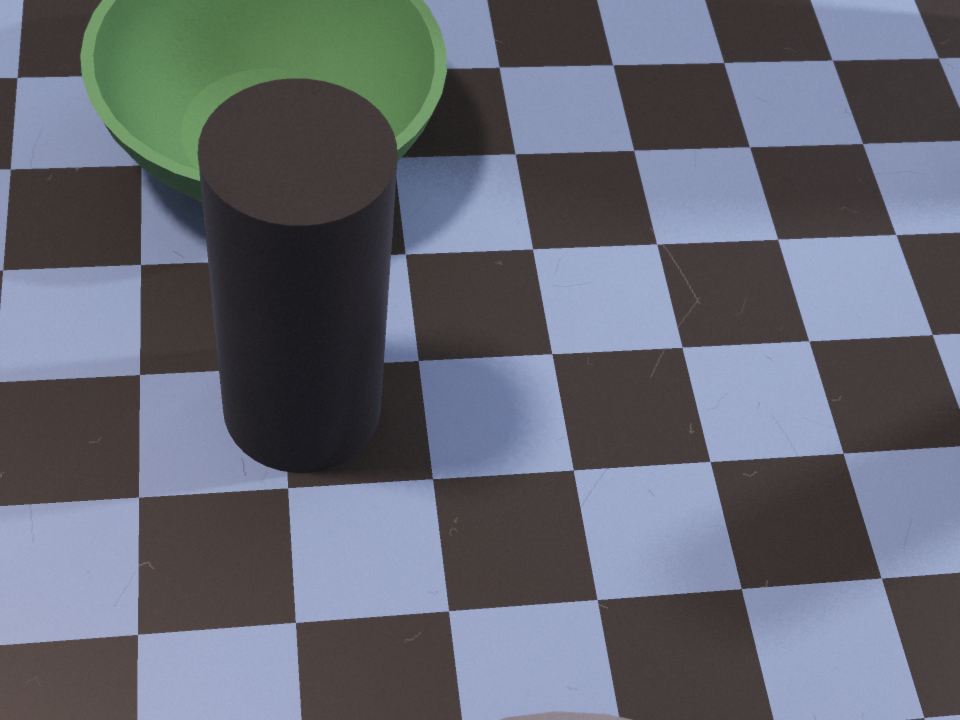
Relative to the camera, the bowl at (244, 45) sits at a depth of 39 cm.
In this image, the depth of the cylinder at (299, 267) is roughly 27 cm.
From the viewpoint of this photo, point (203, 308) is 35 cm away.
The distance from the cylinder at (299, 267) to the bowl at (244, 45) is 15 cm.
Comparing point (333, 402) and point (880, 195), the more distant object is point (880, 195).
